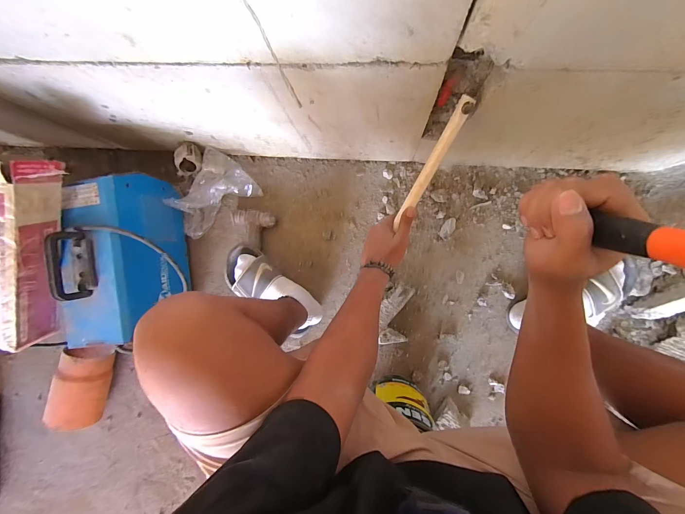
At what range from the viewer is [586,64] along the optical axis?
0.335 m

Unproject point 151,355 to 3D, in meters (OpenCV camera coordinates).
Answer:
(-0.172, 0.089, 0.271)

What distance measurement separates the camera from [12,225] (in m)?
0.470

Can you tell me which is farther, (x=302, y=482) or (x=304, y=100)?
(x=304, y=100)

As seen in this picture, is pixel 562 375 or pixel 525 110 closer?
pixel 562 375

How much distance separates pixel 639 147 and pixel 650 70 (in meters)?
0.268

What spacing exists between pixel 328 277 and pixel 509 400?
0.471 m

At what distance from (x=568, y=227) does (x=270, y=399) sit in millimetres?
327

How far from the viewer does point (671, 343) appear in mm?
640

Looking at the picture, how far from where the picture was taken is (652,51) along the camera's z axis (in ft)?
1.020

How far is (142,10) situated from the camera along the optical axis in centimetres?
31.0

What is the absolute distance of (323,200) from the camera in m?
0.740

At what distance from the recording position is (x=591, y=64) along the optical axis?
334 millimetres

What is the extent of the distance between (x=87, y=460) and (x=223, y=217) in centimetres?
71.4

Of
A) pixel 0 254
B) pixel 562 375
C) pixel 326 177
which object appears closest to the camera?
pixel 562 375

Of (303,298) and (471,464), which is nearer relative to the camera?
(471,464)

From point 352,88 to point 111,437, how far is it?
988mm

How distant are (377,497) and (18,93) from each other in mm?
803

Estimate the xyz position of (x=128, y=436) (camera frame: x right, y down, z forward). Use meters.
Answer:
(-0.550, 0.462, 0.773)

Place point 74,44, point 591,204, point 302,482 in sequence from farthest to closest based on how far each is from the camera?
1. point 74,44
2. point 302,482
3. point 591,204

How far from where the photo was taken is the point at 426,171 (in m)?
0.484

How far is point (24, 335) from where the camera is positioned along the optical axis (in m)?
0.530

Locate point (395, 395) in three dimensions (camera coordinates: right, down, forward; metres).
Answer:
(0.107, 0.280, 0.607)
